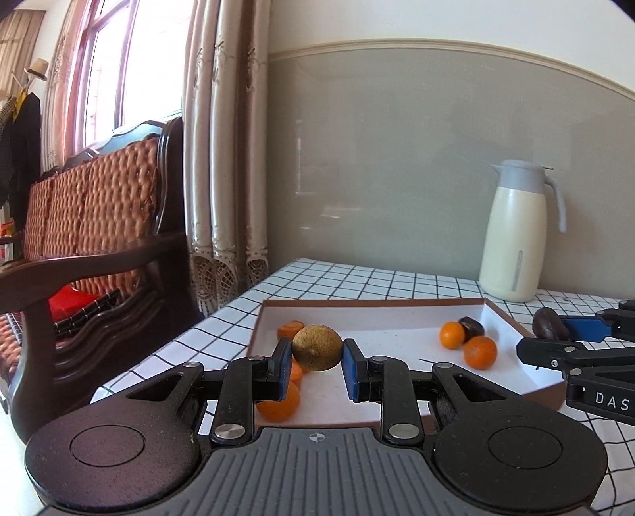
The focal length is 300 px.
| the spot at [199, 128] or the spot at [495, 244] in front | the spot at [495, 244] |
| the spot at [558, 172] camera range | 49 centimeters |
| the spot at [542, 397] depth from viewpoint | 21 centimeters |
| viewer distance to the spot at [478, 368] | 31 centimeters |
